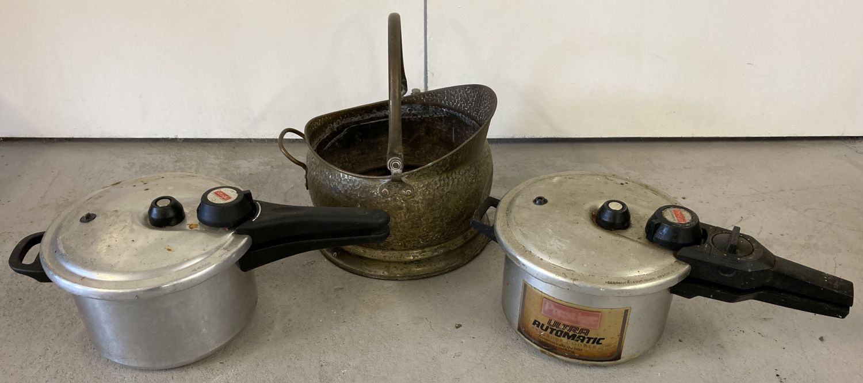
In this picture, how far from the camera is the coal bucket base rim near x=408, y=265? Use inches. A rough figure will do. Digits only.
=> 41
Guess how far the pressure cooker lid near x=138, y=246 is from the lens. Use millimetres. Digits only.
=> 811
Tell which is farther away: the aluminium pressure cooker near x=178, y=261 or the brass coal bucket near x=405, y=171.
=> brass coal bucket
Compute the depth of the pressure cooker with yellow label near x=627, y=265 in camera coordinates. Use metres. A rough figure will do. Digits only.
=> 0.81
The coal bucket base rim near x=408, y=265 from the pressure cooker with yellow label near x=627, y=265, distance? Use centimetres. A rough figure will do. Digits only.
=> 33
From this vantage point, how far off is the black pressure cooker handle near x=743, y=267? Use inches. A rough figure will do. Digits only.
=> 31
